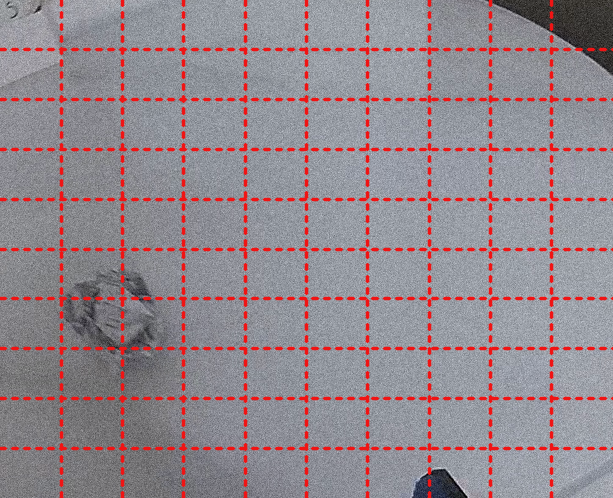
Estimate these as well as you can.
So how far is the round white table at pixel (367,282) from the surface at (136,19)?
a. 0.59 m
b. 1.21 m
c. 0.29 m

a

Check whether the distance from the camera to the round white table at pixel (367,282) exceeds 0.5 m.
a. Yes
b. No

b

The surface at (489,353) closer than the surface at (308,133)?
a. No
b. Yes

b

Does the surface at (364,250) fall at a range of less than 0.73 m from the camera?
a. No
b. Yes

b

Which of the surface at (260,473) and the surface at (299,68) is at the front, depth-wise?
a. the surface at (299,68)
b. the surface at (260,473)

b

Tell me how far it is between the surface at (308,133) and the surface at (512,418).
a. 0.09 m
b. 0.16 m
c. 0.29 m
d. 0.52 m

c

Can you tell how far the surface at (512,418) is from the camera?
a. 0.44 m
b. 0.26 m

b

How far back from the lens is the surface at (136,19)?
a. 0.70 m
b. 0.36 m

a

